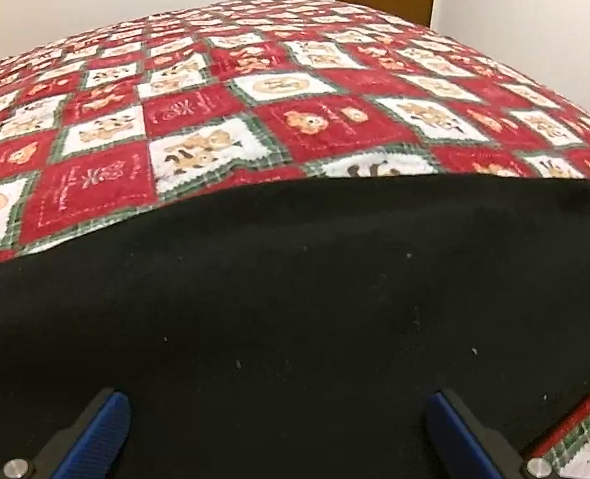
sensor-to-surface at 518,43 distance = 168.3 cm
the surface at 289,306 depth value = 12.3 cm
range to the surface at 533,453 = 9.9 cm
nearer of the surface at 443,158 and the surface at 265,323 = The surface at 265,323
distance between the surface at 533,453 and the surface at 265,323 = 11.8 cm
the surface at 6,346 depth from viewpoint = 9.8 cm
